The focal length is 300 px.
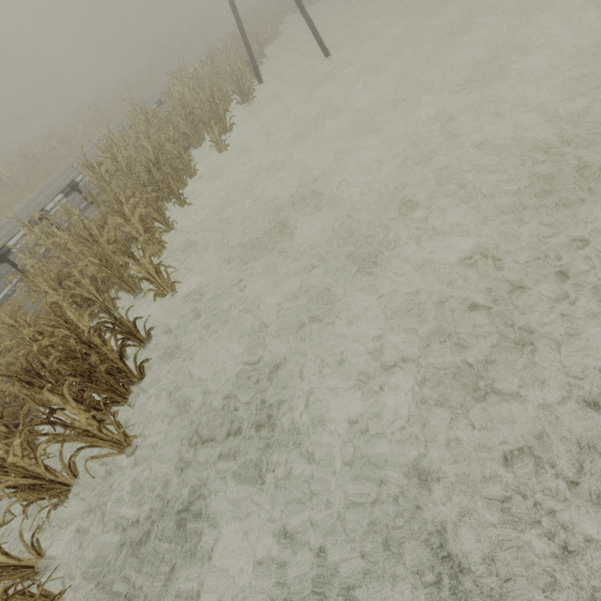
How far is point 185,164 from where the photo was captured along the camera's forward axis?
33.3 feet

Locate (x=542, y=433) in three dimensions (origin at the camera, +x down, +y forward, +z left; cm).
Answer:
(136, 308, -248)

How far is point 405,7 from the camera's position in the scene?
18.1m

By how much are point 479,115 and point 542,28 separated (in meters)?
5.33

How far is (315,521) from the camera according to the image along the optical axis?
323 cm

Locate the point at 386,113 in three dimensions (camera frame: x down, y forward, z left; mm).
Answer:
(-5845, 9375, -2681)

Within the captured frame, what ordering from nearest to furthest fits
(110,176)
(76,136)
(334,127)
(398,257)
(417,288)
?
(417,288)
(398,257)
(110,176)
(334,127)
(76,136)

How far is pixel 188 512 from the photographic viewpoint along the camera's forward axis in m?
3.72

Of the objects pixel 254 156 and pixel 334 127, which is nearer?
pixel 334 127

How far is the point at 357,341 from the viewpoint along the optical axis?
177 inches

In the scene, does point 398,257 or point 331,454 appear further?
point 398,257

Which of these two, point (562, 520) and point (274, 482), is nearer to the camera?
point (562, 520)

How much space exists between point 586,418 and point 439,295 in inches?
83.5

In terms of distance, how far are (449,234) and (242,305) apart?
3975mm

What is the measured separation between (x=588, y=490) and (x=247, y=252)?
639 centimetres

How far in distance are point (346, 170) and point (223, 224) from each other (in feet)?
11.8

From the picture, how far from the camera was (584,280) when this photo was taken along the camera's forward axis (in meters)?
3.95

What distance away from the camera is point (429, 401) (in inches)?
143

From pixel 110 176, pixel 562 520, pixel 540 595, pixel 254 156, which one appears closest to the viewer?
pixel 540 595

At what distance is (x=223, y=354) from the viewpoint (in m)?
5.19

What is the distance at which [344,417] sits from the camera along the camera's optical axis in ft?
12.6
